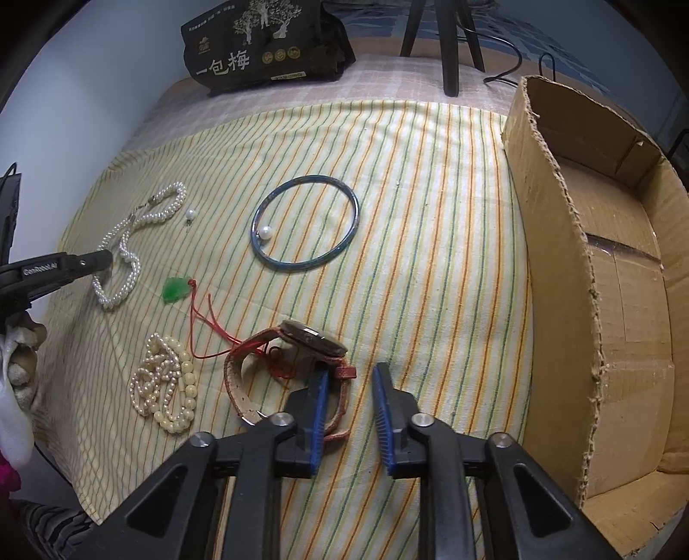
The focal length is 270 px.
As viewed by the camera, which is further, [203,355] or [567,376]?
[203,355]

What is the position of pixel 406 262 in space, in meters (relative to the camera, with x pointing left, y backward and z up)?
(-0.031, -0.137, 0.020)

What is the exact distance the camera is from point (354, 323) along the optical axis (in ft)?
0.430

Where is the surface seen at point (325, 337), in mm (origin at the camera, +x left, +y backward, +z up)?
(9, -110, -16)

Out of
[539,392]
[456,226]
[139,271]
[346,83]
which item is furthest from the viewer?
[346,83]

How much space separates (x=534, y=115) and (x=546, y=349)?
11.2 centimetres

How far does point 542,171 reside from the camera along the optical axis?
0.263 ft

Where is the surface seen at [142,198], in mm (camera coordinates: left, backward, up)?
(223, -210, 111)

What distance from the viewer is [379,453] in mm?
109

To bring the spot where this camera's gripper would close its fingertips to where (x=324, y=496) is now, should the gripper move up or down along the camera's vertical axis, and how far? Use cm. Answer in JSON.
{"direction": "down", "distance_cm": 6.2}

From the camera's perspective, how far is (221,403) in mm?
130

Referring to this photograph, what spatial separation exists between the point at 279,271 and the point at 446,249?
9.4 centimetres

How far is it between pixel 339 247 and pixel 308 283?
0.086ft

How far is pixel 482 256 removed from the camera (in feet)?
0.426

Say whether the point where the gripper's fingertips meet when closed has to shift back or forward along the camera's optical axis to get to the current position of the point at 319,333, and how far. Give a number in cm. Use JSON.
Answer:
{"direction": "back", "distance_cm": 2.0}

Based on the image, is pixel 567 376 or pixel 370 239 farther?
pixel 370 239

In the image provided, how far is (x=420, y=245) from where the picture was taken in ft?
0.455

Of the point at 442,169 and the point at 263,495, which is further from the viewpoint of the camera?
the point at 442,169

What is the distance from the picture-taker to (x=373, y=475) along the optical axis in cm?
10.6

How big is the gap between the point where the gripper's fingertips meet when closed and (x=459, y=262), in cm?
8.1

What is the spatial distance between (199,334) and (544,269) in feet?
0.631

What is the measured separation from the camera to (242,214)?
170 millimetres

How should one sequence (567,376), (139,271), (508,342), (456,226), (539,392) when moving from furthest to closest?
1. (139,271)
2. (456,226)
3. (508,342)
4. (539,392)
5. (567,376)

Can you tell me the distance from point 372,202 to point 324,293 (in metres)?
0.064

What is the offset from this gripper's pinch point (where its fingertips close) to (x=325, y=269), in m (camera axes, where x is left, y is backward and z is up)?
(0.013, -0.014, 0.053)

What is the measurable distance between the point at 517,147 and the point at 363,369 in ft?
0.498

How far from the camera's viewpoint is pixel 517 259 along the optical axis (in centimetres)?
12.5
